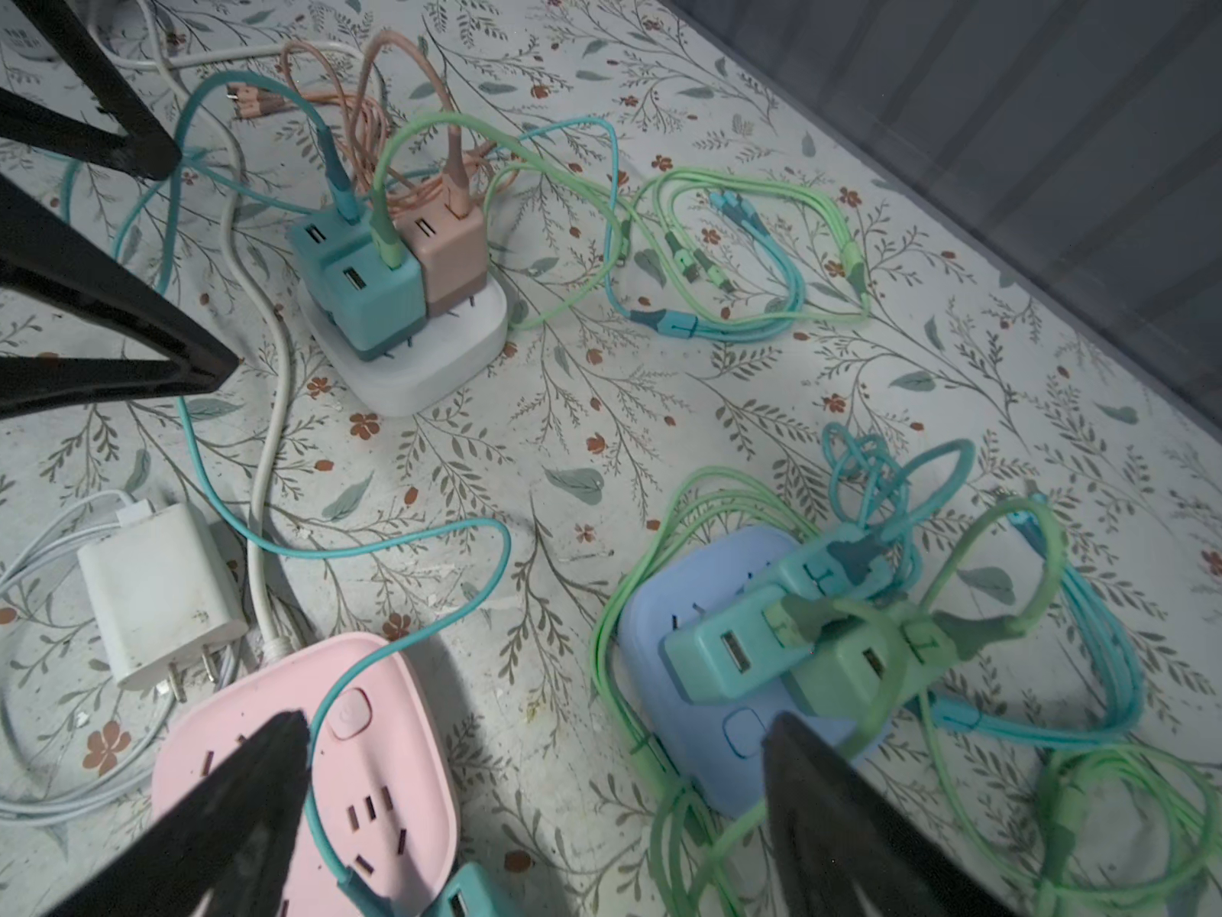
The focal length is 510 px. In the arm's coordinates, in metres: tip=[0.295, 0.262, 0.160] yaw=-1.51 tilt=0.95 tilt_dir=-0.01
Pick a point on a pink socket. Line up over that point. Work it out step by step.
Pink socket: pixel (377, 763)
Going straight down, the gripper lands at: (500, 736)
Error right in the picture ≈ -0.048 m
Error up in the picture ≈ -0.008 m
Picture right, in the arm's axes = (cos(yaw), sin(yaw)) = (cos(-1.51), sin(-1.51)) = (0.061, -0.998)
Picture up, in the arm's axes = (-sin(yaw), cos(yaw)) = (0.998, 0.061)
Move = error right * picture right + error up * picture up = -0.048 * (0.061, -0.998) + (-0.008) * (0.998, 0.061) = (-0.011, 0.047) m
Goal = tip + move = (0.295, 0.262) + (-0.011, 0.047) = (0.284, 0.309) m
Length of the move = sqrt((-0.011)^2 + 0.047^2) = 0.048 m
Lined up already (within 0.02 m)? 0.048 >= 0.02, so no
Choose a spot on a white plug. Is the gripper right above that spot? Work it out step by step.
White plug: pixel (156, 594)
Going straight down, the gripper lands at: (500, 736)
Error right in the picture ≈ -0.144 m
Error up in the picture ≈ 0.050 m
Picture right, in the arm's axes = (cos(yaw), sin(yaw)) = (cos(-1.51), sin(-1.51)) = (0.061, -0.998)
Picture up, in the arm's axes = (-sin(yaw), cos(yaw)) = (0.998, 0.061)
Move = error right * picture right + error up * picture up = -0.144 * (0.061, -0.998) + 0.050 * (0.998, 0.061) = (0.041, 0.147) m
Goal = tip + move = (0.295, 0.262) + (0.041, 0.147) = (0.336, 0.409) m
Length of the move = sqrt(0.041^2 + 0.147^2) = 0.153 m
Lined up (within 0.02 m)? 0.153 >= 0.02, so no
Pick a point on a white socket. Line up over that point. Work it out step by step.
White socket: pixel (434, 365)
Going straight down, the gripper lands at: (500, 736)
Error right in the picture ≈ -0.039 m
Error up in the picture ≈ 0.161 m
Picture right, in the arm's axes = (cos(yaw), sin(yaw)) = (cos(-1.51), sin(-1.51)) = (0.061, -0.998)
Picture up, in the arm's axes = (-sin(yaw), cos(yaw)) = (0.998, 0.061)
Move = error right * picture right + error up * picture up = -0.039 * (0.061, -0.998) + 0.161 * (0.998, 0.061) = (0.158, 0.049) m
Goal = tip + move = (0.295, 0.262) + (0.158, 0.049) = (0.453, 0.311) m
Length of the move = sqrt(0.158^2 + 0.049^2) = 0.165 m
Lined up already (within 0.02 m)? 0.165 >= 0.02, so no
